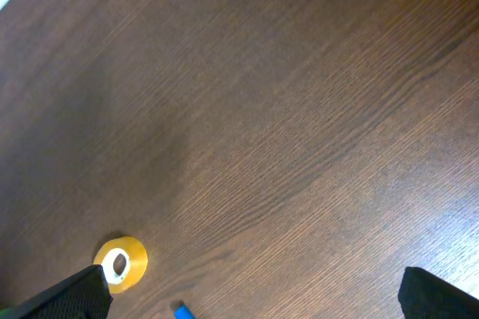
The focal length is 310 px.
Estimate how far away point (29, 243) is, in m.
0.362
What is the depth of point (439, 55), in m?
0.290
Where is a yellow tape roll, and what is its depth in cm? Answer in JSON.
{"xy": [125, 245], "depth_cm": 32.1}
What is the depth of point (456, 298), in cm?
7.1
